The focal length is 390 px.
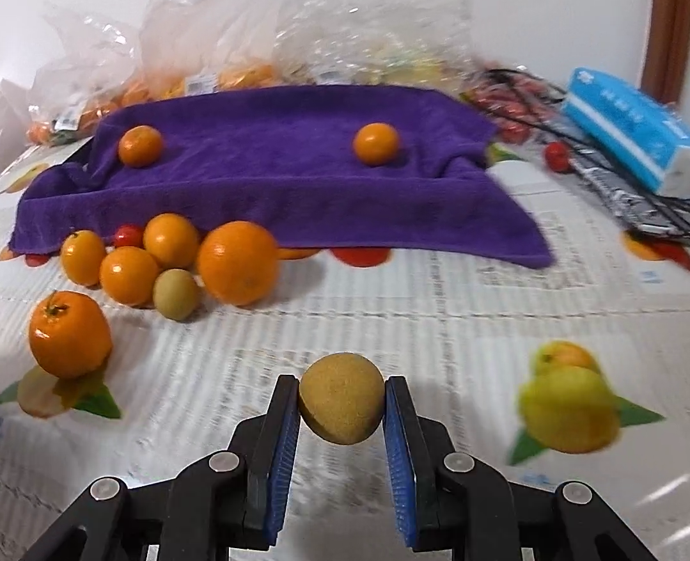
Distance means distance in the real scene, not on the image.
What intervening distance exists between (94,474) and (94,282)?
0.408ft

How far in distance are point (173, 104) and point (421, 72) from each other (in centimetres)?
26.2

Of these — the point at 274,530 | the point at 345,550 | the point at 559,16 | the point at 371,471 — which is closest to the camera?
the point at 274,530

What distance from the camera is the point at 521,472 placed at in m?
0.125

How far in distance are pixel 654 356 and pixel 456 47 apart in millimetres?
304

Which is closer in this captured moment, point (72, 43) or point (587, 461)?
point (587, 461)

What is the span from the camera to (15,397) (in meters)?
0.144

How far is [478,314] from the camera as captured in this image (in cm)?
18.9

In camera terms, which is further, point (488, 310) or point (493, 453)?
point (488, 310)

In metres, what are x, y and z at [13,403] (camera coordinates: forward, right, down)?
(0.141, -0.170, 0.062)

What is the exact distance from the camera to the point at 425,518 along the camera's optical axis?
0.209ft

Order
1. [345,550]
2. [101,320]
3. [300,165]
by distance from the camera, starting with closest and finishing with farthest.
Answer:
1. [345,550]
2. [101,320]
3. [300,165]

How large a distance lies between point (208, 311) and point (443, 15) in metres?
0.315

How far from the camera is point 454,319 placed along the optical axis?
7.38 inches

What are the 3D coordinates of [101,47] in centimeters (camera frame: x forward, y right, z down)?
(31.6, -26.6, -25.8)

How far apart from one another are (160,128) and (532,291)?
1.259 ft

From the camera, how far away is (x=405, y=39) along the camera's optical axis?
1.077ft

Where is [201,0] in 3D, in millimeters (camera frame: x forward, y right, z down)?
(246, -115, -228)

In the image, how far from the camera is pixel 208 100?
1.203ft

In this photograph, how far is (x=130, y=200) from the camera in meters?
0.219

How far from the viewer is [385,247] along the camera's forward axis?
22.7 cm

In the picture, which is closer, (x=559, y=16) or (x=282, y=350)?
(x=282, y=350)

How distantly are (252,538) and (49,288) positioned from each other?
0.236 m
